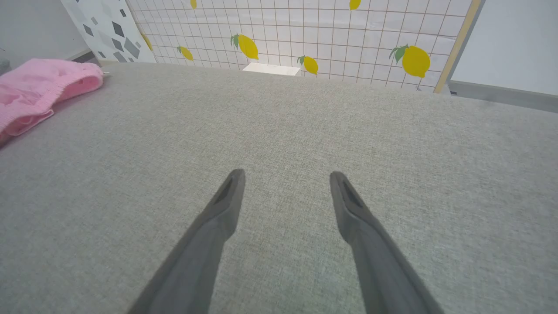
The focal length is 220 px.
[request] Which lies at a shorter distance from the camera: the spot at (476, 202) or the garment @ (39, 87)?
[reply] The spot at (476, 202).
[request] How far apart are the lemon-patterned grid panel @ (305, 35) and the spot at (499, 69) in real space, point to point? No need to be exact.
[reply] ~62 cm.
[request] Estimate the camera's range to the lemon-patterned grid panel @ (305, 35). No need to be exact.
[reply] ~66 cm.
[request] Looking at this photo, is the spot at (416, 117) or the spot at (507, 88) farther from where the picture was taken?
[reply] The spot at (507, 88).
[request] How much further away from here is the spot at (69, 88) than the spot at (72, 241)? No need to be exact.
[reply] ~14 cm.
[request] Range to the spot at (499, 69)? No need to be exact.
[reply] ~64 cm.
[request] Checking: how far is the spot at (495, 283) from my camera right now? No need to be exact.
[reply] ~11 cm.
